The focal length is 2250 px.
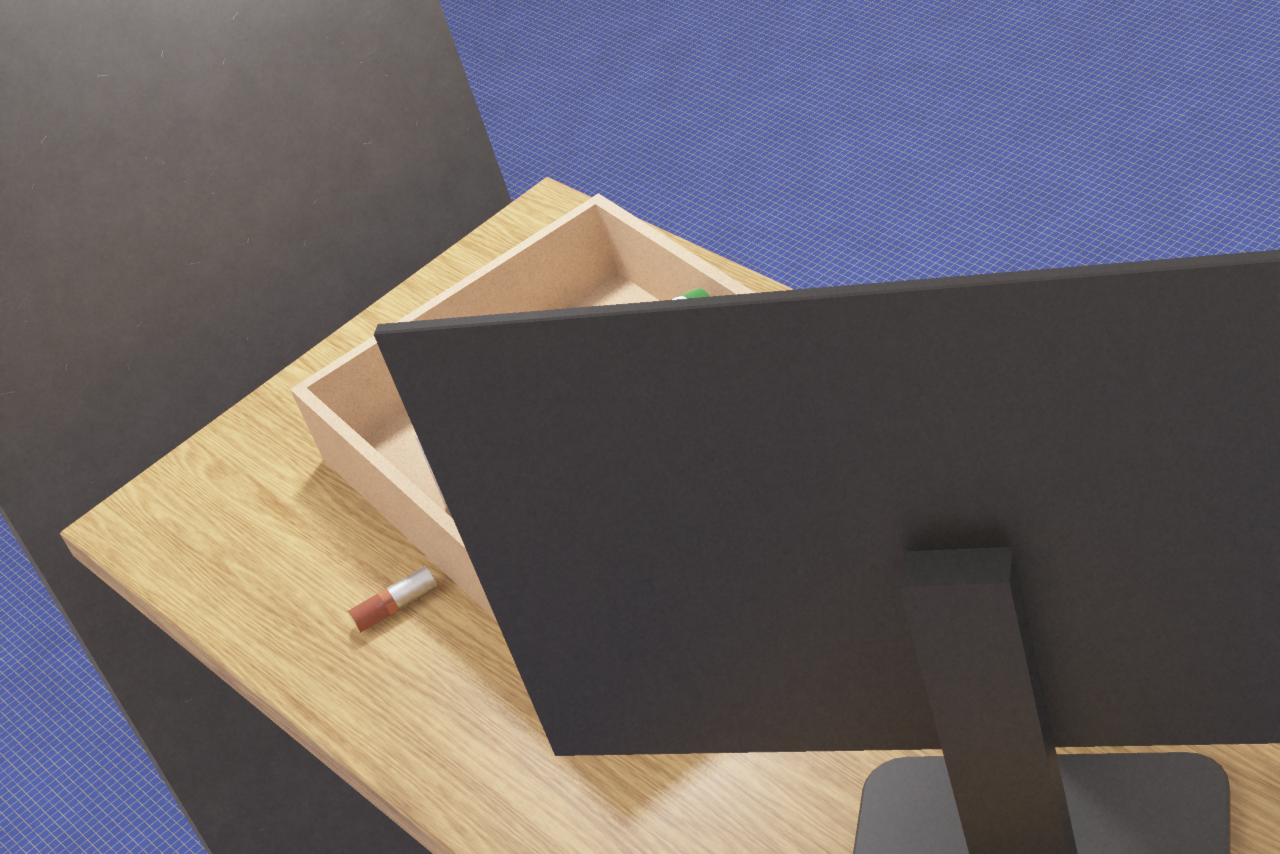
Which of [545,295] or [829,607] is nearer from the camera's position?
[829,607]

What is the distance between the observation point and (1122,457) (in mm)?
1077

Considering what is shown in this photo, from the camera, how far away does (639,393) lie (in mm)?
1108

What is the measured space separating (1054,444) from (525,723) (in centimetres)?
55.1

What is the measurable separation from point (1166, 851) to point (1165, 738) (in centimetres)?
11.9

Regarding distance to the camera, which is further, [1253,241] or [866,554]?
[1253,241]

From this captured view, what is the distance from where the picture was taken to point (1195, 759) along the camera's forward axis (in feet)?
4.395

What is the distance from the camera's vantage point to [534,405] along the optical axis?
3.697 feet

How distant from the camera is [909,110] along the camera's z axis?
341.0 centimetres

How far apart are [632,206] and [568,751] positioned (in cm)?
215.8

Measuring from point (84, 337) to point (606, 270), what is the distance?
437 millimetres

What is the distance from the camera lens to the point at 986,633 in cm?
114.0

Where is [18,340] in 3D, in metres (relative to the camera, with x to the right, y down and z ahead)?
(-0.505, -0.070, 1.830)

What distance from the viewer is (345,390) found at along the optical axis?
1758 millimetres

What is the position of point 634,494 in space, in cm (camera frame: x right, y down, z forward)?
(-0.3, 3.5, 115.7)

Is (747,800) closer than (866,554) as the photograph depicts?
No

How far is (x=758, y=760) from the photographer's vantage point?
56.66 inches
